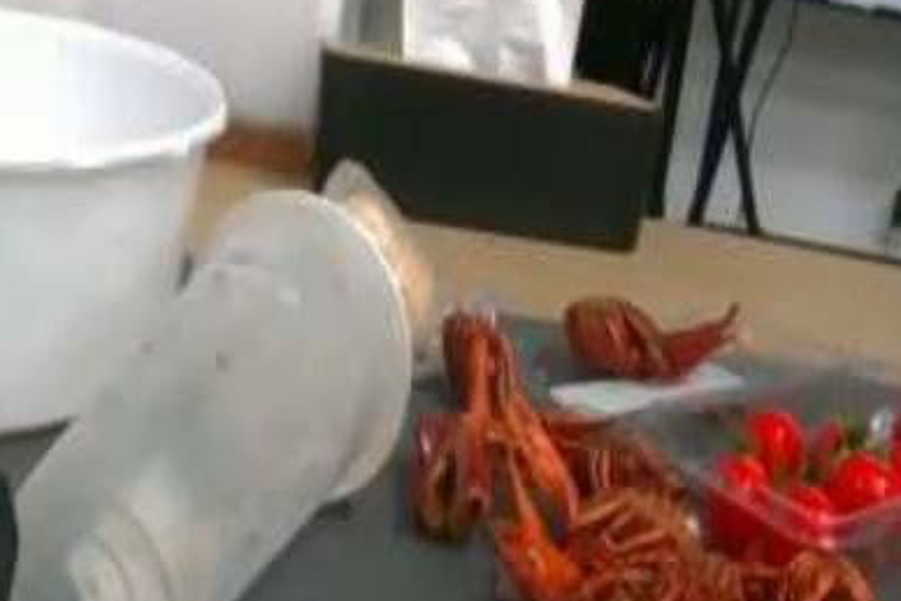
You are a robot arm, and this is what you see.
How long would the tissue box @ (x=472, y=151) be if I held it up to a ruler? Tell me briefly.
I make the tissue box @ (x=472, y=151) about 9.0 inches.
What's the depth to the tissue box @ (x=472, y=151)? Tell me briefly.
29.6 inches from the camera.
